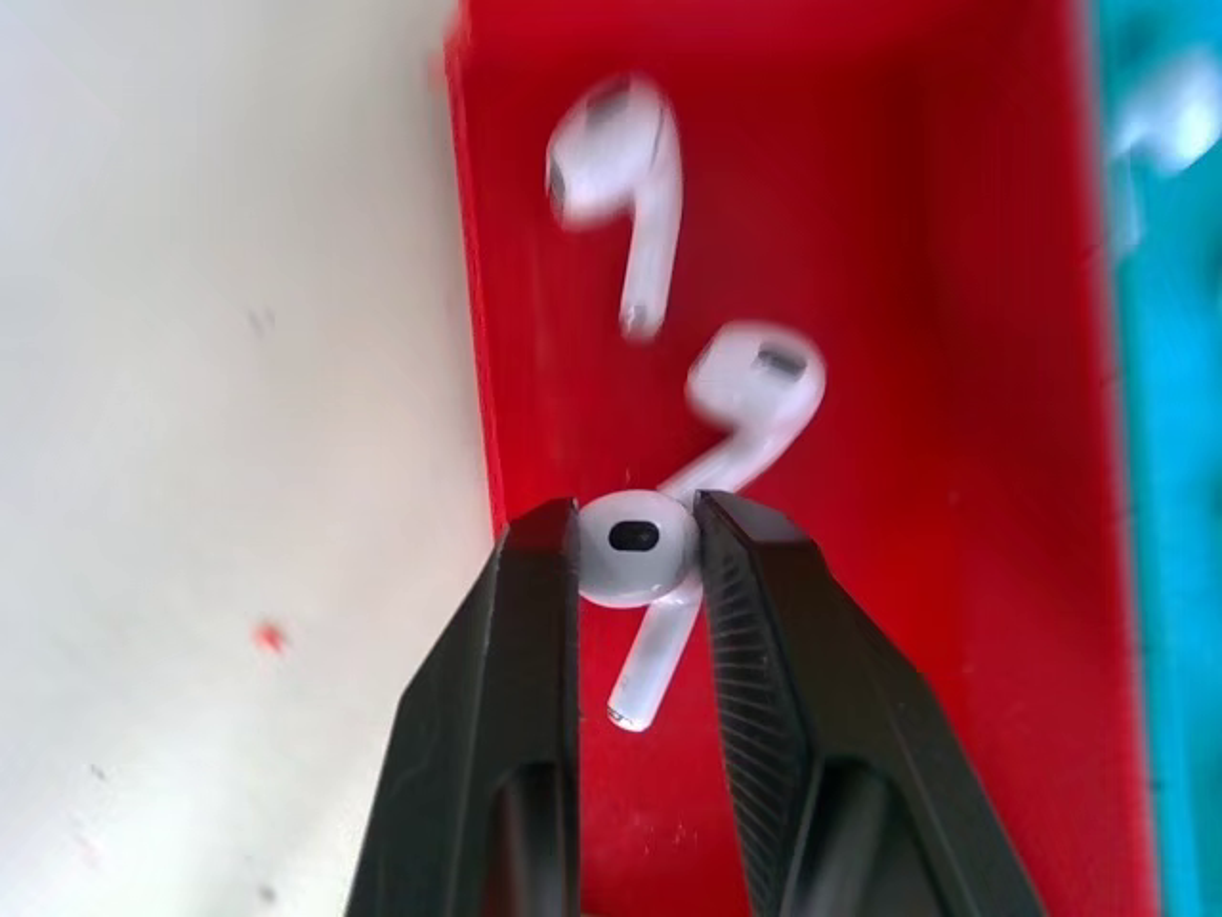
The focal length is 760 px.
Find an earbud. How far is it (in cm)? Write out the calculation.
Location: (613, 151)
Edge pixels: (554, 208), (680, 208)
Size in pixels = 680 - 554 = 126 px
Real size ~ 2.3 cm
Depth = focal length * real size / size in pixels = 760 * 2.3 / 126 = 13.9 cm
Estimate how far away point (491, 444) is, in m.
0.14
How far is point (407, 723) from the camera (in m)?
0.07
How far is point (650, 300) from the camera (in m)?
0.14
